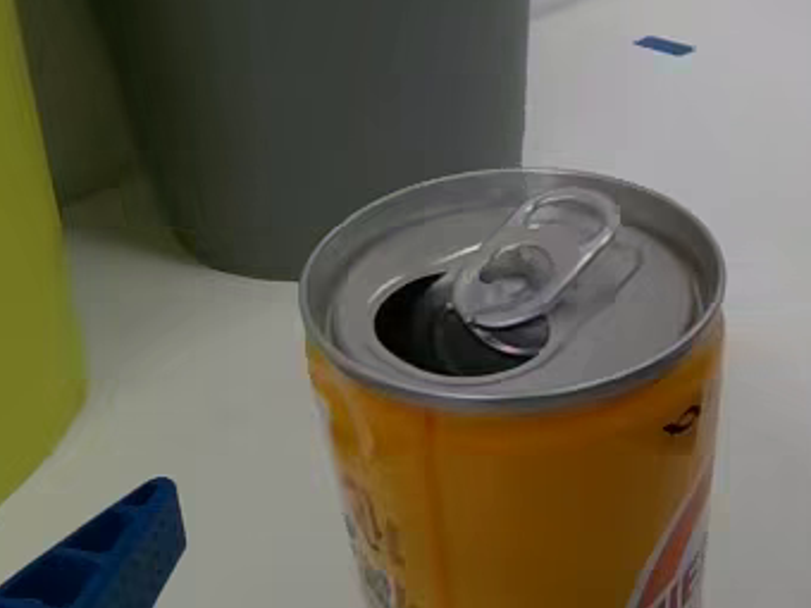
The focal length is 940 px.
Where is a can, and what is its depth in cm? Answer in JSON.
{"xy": [523, 549], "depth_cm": 10.4}
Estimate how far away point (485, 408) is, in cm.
9.5
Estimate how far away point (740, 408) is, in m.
0.29
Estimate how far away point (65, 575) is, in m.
0.13
